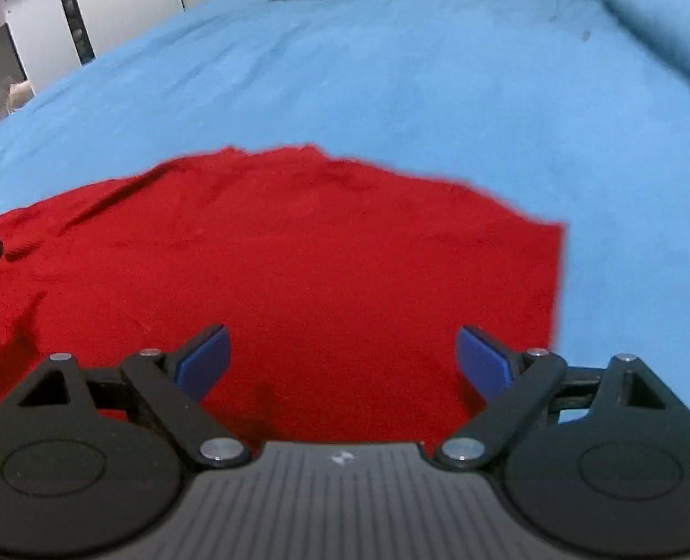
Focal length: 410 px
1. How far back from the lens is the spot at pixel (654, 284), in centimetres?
19.5 cm.
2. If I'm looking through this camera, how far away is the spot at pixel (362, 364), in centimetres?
19.0 cm.
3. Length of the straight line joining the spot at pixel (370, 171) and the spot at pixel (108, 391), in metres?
0.248 m.
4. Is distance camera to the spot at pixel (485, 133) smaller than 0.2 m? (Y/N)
N.
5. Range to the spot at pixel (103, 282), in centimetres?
25.4 cm.
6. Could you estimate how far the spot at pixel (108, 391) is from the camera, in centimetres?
8.1 cm.
